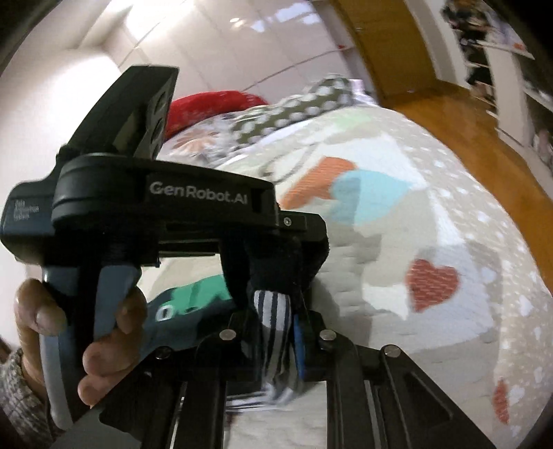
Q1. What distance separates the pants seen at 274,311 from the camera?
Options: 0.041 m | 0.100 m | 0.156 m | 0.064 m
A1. 0.100 m

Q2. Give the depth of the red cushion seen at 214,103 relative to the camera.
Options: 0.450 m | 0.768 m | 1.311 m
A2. 0.768 m

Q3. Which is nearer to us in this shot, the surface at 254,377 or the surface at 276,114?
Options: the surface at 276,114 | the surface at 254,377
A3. the surface at 254,377

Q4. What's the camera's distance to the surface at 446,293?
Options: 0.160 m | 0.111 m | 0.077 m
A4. 0.111 m

